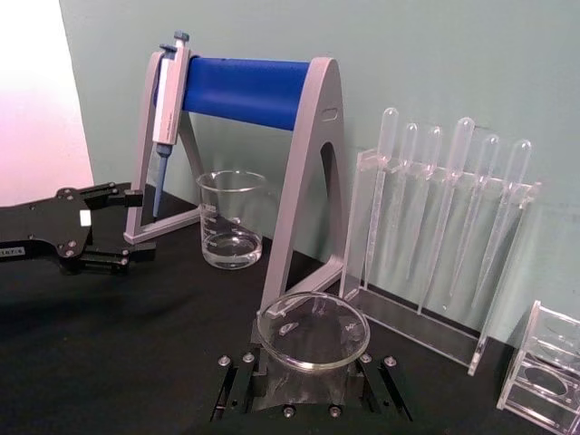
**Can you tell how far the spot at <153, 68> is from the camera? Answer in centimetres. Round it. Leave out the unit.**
48

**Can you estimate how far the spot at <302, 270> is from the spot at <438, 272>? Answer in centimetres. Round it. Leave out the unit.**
18

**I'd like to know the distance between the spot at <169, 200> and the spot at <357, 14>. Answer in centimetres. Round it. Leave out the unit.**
48

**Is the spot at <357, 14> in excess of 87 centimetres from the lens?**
no

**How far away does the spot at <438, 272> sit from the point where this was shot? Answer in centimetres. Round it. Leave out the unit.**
41

